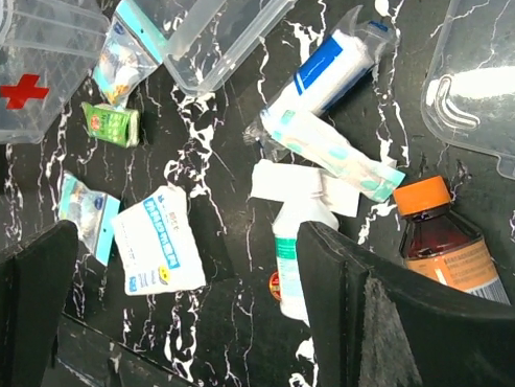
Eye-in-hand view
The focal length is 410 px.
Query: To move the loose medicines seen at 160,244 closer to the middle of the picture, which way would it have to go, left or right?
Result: right
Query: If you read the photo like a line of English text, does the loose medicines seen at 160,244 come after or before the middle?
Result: before
